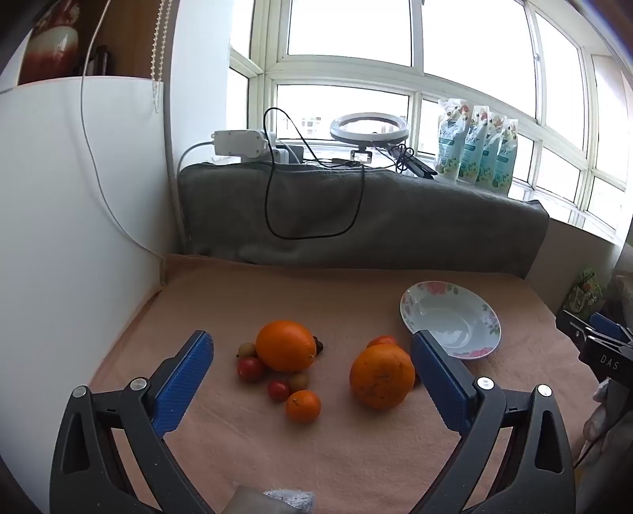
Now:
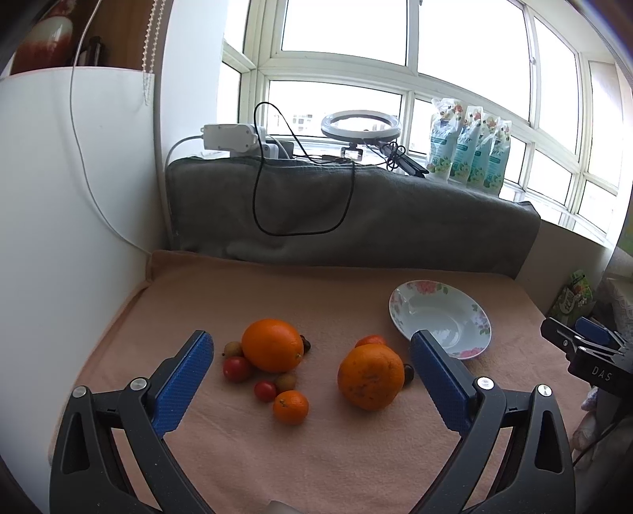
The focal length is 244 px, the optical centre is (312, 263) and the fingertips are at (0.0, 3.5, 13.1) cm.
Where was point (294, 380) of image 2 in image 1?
[306, 380]
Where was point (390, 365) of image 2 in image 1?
[401, 365]
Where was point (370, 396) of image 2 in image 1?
[381, 395]
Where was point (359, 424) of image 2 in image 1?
[370, 423]
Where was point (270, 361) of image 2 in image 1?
[282, 362]
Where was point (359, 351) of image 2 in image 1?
[370, 351]
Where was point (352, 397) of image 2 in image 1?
[363, 397]
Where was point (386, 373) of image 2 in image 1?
[397, 373]
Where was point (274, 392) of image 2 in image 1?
[287, 392]
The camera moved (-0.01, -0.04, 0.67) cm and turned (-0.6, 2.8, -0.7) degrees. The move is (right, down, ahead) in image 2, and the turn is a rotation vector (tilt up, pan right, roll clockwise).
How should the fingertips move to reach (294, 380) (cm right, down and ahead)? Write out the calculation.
Same point in image 1: (306, 380)
Lens distortion: small
Corrected for the turn = (306, 380) rotated by (0.6, -2.8, 0.7) degrees = (293, 377)
Parallax in y = 377 - 380 = -3 px, too small to triangulate
Depth by eye ≈ 25.5 cm
Right of the camera ≈ -2.1 cm
Down from the camera ≈ 13.4 cm
From the fingertips = (right, down, depth) - fingertips = (-2.1, 13.4, 25.5) - (0.0, 3.5, 13.1) = (-2.1, 9.9, 12.4) cm
If I closed now, would that point be between the fingertips? no
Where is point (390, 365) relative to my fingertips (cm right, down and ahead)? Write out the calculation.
Same point in image 1: (401, 365)
Lens distortion: too large to triangulate
Depth by eye ≈ 22.5 cm
Right of the camera ≈ 8.0 cm
Down from the camera ≈ 10.5 cm
From the fingertips = (right, down, depth) - fingertips = (8.0, 10.5, 22.5) - (0.0, 3.5, 13.1) = (8.0, 7.0, 9.4) cm
If I closed now, would that point be between the fingertips? no
